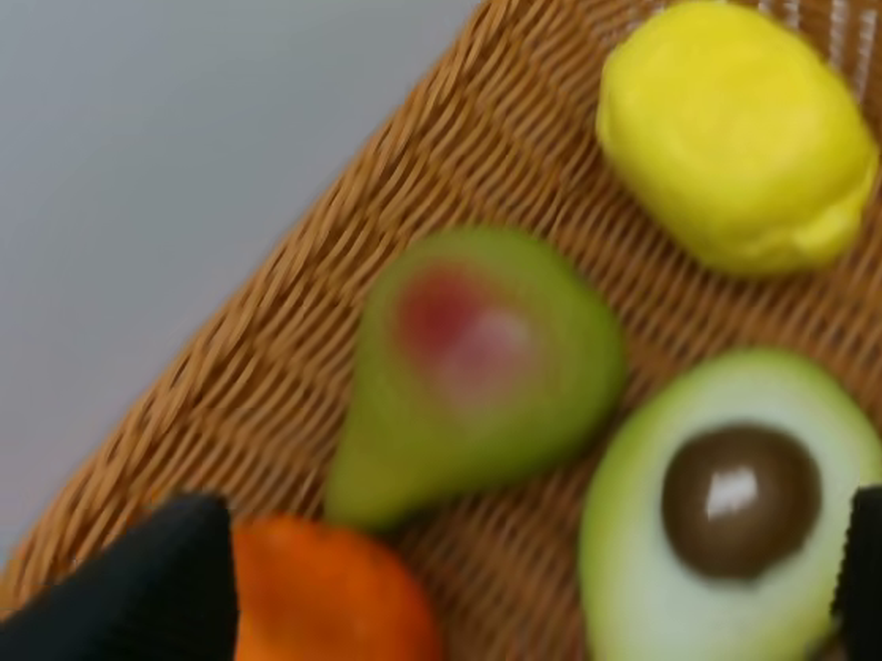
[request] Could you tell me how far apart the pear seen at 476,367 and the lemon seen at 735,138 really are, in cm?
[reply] 8.0 cm
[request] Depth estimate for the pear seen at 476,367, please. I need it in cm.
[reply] 20.9 cm
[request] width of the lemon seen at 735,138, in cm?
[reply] 7.5 cm
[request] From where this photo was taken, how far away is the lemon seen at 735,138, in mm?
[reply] 223 mm
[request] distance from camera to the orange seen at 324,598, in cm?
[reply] 21.1 cm
